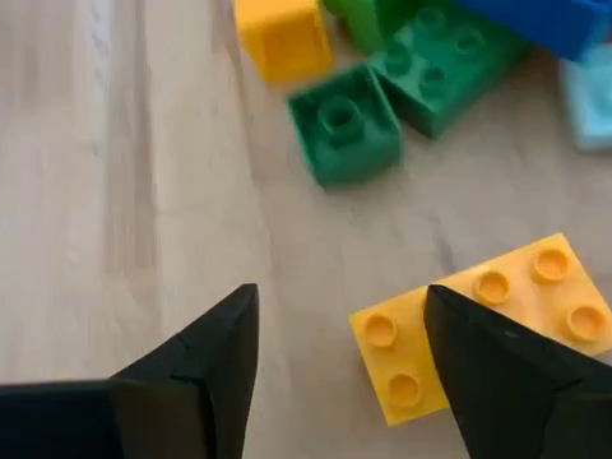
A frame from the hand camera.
| the green brick at pixel column 347, row 126 breadth | 0.032 m |
| the green brick at pixel column 347, row 126 z-depth | 0.137 m |
| Distance (the yellow brick at pixel column 282, row 29, the green brick at pixel column 347, row 126) | 0.049 m |
